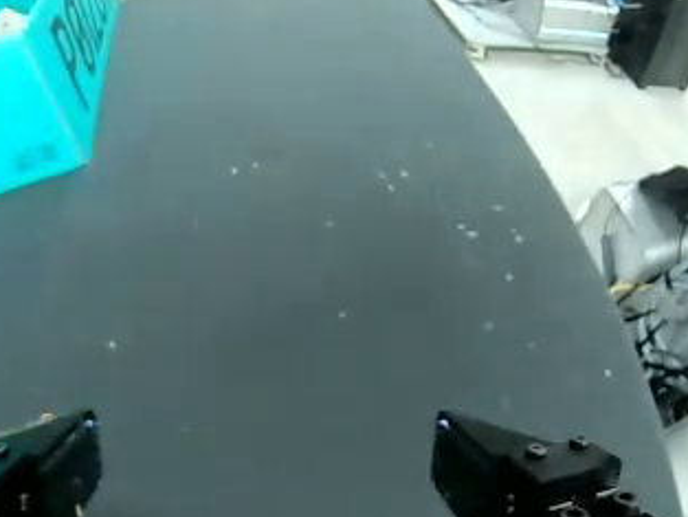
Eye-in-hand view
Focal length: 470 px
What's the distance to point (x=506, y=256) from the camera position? 339 millimetres, roughly.
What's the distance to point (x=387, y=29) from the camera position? 518 millimetres, roughly.
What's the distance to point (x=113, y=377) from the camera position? 277 millimetres, roughly.
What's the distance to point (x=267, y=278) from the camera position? 323 millimetres, roughly.
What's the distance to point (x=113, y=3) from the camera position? 541 millimetres, roughly.
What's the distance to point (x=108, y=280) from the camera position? 318 millimetres, roughly.
